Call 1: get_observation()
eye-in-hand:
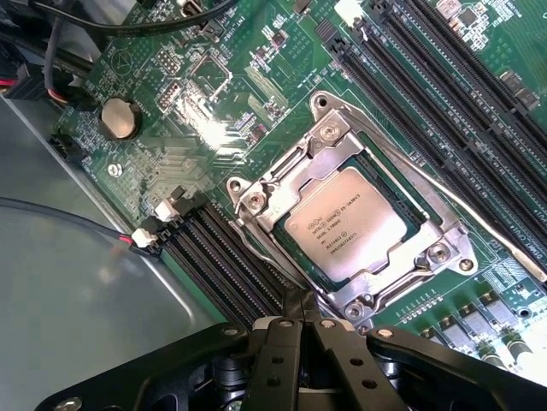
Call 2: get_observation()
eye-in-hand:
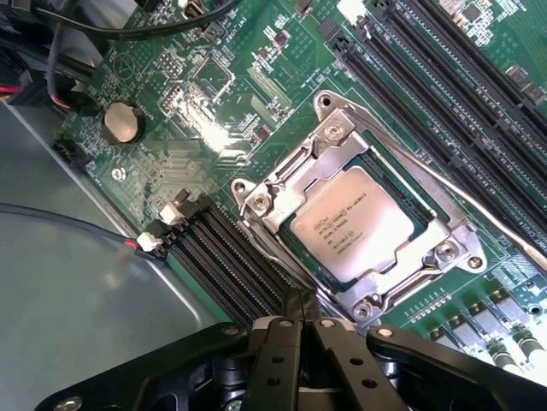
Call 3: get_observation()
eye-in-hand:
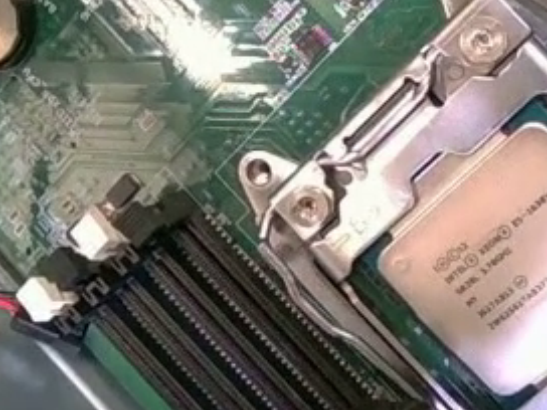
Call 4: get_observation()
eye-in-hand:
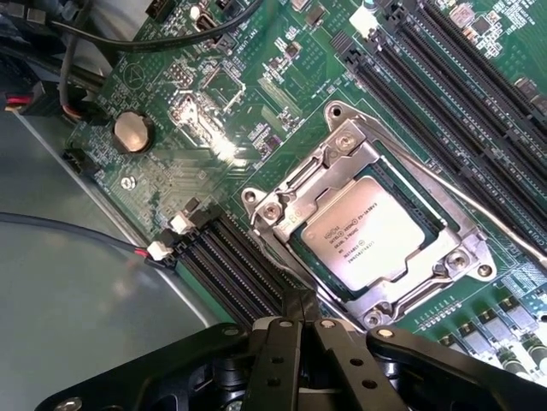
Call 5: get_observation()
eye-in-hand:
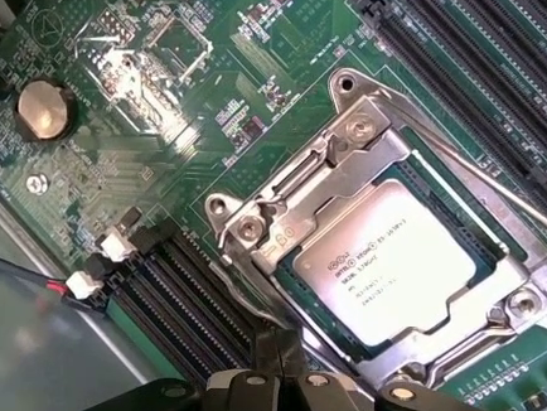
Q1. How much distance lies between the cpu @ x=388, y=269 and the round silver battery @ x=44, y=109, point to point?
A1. 125 millimeters.

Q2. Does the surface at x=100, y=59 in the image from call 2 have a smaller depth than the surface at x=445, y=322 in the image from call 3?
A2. No.

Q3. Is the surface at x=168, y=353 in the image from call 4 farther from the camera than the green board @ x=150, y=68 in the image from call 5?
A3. No.

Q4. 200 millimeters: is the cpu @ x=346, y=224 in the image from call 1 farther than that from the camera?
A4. No.

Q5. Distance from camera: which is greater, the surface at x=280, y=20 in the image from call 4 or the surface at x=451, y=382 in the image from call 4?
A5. The surface at x=280, y=20 in the image from call 4.

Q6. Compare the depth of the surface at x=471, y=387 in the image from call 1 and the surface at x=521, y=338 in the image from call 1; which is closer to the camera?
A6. The surface at x=471, y=387 in the image from call 1.

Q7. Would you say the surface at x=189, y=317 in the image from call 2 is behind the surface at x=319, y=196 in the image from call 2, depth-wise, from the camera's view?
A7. Yes.

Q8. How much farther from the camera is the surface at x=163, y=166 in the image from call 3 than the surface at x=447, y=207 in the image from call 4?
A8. 32 millimeters.

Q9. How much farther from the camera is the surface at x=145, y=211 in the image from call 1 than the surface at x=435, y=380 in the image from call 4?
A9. 97 millimeters.

